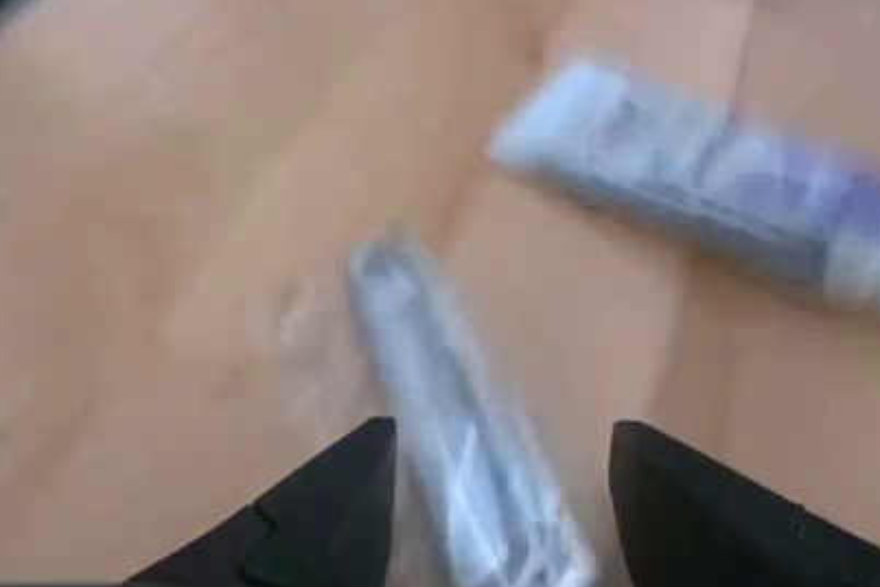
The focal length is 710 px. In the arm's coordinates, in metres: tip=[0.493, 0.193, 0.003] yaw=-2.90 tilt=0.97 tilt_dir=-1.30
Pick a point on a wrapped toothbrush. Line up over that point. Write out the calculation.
Wrapped toothbrush: at (460, 447)
Where the gripper would land: (517, 452)
Gap right in the picture ≈ -0.009 m
Gap up in the picture ≈ 0.000 m
Picture right, in the arm's axes = (cos(yaw), sin(yaw)) = (cos(-2.90), sin(-2.90)) = (-0.971, -0.239)
Picture up, in the arm's axes = (-sin(yaw), cos(yaw)) = (0.239, -0.971)
Move = gap right × picture right + gap up × picture up = -0.009 × (-0.971, -0.239) + 0.000 × (0.239, -0.971) = (0.009, 0.002) m
Goal = tip + move = (0.493, 0.193) + (0.009, 0.002) = (0.502, 0.195) m
Distance to move = √(0.009² + 0.002²) = 0.009 m
Already lined up (within 0.02 m)? 0.009 < 0.02, so yes
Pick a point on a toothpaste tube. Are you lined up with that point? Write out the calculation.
Toothpaste tube: at (762, 202)
Where the gripper would land: (517, 452)
Gap right in the picture ≈ 0.048 m
Gap up in the picture ≈ 0.045 m
Picture right, in the arm's axes = (cos(yaw), sin(yaw)) = (cos(-2.90), sin(-2.90)) = (-0.971, -0.239)
Picture up, in the arm's axes = (-sin(yaw), cos(yaw)) = (0.239, -0.971)
Move = gap right × picture right + gap up × picture up = 0.048 × (-0.971, -0.239) + 0.045 × (0.239, -0.971) = (-0.036, -0.055) m
Goal = tip + move = (0.493, 0.193) + (-0.036, -0.055) = (0.457, 0.138) m
Distance to move = √((-0.036)² + (-0.055)²) = 0.066 m
Lined up (within 0.02 m)? 0.066 ≥ 0.02, so no
